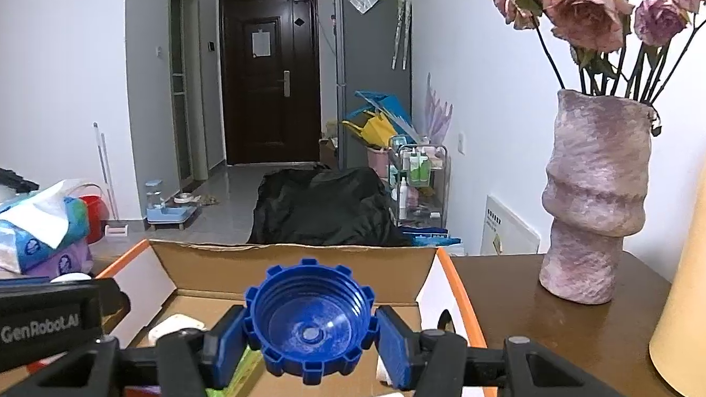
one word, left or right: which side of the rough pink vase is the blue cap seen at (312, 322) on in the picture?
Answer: left
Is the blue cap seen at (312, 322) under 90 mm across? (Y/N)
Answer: Y
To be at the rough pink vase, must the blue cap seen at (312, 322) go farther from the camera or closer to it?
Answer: farther
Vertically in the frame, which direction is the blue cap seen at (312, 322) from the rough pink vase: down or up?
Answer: down
